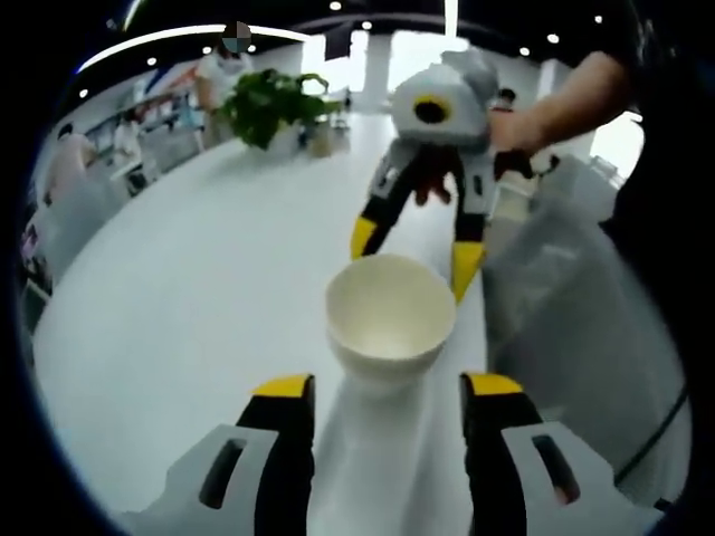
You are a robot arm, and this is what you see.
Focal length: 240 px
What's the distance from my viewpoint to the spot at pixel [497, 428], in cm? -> It's 6.2 centimetres away.
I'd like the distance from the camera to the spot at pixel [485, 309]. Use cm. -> The camera is 30.4 centimetres from the spot at pixel [485, 309].
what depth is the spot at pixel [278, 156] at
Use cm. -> It's about 62.5 centimetres away.
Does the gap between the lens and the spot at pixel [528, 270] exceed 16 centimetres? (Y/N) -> Y
